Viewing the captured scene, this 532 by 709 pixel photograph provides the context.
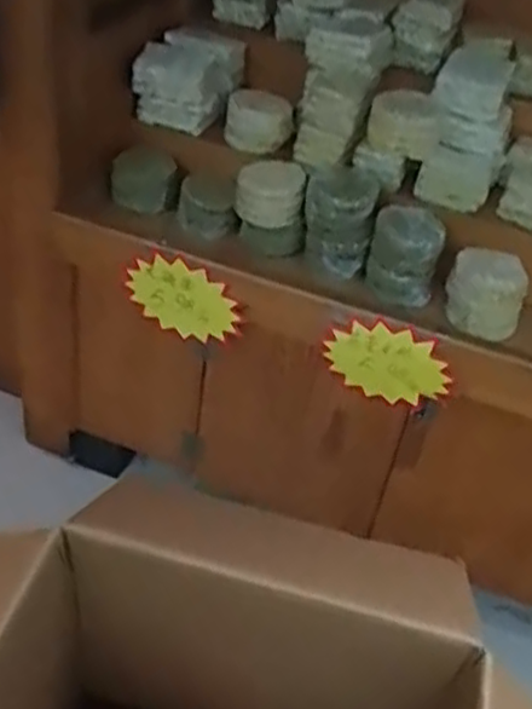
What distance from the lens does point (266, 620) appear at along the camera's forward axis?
59.3cm

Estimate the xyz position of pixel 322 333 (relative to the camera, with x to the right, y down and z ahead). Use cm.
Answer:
(9.2, -3.5, 131.9)

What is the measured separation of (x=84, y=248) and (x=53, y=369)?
16.25 inches

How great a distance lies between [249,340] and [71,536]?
0.84 m

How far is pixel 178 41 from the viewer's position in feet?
4.73

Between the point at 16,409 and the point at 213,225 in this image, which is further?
the point at 16,409

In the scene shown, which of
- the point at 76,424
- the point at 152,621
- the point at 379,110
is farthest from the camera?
the point at 76,424

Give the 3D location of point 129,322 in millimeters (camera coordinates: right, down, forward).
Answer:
(-247, -59, 1457)

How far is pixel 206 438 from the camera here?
1610 millimetres

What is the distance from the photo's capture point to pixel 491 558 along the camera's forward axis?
1495 millimetres

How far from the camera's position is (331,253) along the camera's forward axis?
1.36 meters

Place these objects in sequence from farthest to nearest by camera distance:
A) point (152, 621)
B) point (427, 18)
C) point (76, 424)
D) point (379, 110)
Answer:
point (76, 424) > point (427, 18) > point (379, 110) > point (152, 621)

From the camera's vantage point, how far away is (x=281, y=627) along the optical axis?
1.956 feet

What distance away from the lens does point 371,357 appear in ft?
4.18

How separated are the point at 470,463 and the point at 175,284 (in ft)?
1.90

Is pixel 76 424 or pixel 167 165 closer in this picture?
pixel 167 165

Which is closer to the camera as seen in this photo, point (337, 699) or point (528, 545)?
point (337, 699)

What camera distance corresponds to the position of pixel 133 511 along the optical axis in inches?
32.91

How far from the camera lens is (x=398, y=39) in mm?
1446

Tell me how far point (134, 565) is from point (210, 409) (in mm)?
986

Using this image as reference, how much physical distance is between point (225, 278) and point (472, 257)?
1.295 ft

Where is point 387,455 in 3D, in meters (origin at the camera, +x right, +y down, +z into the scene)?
(0.211, 0.174, 1.416)

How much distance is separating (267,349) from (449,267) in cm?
33.5
